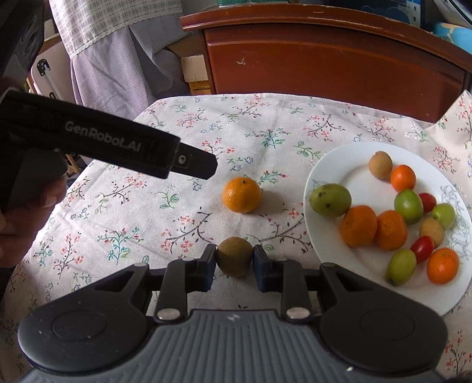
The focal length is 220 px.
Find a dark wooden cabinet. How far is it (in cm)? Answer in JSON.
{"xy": [324, 56], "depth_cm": 25.0}
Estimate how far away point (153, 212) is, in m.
0.22
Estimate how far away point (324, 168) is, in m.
0.21
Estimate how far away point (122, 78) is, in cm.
46.2
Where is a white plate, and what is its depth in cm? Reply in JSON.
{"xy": [330, 165], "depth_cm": 21.0}
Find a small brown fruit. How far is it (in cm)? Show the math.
Position in the image: (234, 256)
Edge pixels: (229, 276), (238, 236)
Size in the image = √((238 - 229)² + (276 - 236)²) = 41 px
Real size ≈ 2.6 cm
Depth = focal length × real size / size in the image = 220 × 2.6 / 41 = 14.0 cm
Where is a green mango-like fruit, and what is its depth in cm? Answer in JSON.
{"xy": [330, 199], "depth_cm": 15.6}
